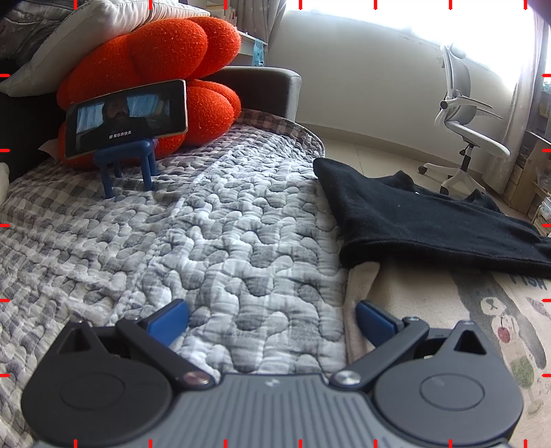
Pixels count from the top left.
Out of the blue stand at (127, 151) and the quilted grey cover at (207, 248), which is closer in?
quilted grey cover

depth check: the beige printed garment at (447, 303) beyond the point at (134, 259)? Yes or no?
no

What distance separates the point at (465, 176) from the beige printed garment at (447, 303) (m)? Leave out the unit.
1.745

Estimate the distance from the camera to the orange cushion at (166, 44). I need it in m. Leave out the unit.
0.251

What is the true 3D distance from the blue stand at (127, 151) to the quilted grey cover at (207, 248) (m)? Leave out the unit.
0.161

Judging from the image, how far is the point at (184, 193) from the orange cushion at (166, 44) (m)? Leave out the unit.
0.230

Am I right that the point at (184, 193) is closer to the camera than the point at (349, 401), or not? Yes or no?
no

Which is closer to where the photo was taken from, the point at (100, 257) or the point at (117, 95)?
point at (100, 257)

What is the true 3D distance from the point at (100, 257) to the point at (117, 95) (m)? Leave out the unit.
0.202

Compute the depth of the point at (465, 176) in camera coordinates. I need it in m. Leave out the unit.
1.337

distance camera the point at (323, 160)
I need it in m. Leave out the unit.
0.258

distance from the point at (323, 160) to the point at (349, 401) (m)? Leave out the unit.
0.245

